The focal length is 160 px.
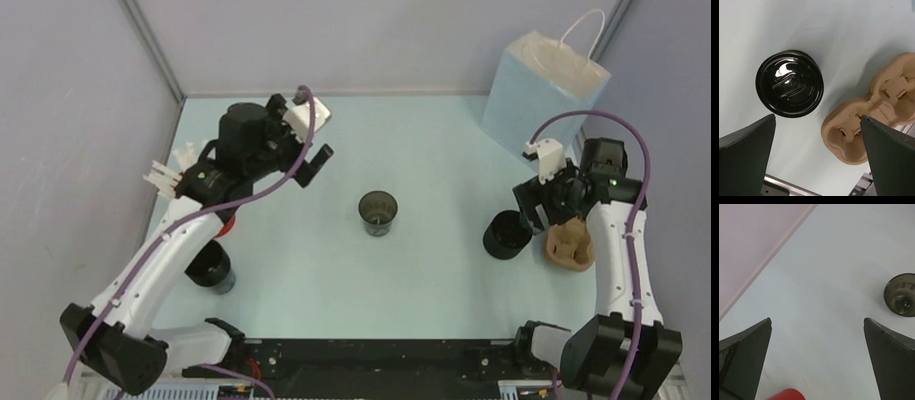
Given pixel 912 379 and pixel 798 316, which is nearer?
pixel 912 379

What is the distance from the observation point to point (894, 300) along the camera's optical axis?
395 mm

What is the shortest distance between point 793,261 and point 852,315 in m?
0.273

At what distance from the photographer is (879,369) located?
112 mm

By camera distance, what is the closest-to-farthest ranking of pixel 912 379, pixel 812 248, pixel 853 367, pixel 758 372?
pixel 912 379, pixel 758 372, pixel 853 367, pixel 812 248

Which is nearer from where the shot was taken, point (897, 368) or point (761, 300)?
point (897, 368)

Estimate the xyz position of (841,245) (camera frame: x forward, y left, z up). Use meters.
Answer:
(0.492, -0.075, 0.175)

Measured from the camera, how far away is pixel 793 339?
479mm

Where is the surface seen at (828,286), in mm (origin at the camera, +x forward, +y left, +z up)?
(476, -35, 47)

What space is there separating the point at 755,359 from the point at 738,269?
1.706ft

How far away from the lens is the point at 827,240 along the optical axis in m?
0.515

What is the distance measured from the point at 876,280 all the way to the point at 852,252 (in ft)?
0.373

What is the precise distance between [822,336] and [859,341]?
0.100 metres

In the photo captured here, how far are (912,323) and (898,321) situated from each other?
1.12 inches

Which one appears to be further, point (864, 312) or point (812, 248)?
point (812, 248)

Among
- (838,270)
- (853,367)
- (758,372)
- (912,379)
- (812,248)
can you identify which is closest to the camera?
(912,379)

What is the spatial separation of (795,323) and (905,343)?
420mm

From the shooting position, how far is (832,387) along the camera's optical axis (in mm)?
405

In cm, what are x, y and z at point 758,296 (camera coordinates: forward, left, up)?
(56.8, 20.8, 1.8)

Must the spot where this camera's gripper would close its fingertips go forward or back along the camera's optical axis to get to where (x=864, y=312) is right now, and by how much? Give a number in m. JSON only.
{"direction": "forward", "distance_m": 0.271}

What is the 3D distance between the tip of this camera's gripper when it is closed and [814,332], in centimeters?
31.7

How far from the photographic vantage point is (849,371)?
40.0cm

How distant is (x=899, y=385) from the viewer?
0.084 metres

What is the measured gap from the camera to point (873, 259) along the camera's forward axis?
44.4 cm

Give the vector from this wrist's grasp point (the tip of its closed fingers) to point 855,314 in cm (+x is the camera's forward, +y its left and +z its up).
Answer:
(27.8, -10.4, -1.6)

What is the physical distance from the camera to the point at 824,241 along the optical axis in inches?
20.40

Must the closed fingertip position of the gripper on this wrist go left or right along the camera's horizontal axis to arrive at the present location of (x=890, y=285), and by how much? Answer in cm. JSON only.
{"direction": "right", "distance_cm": 15.7}
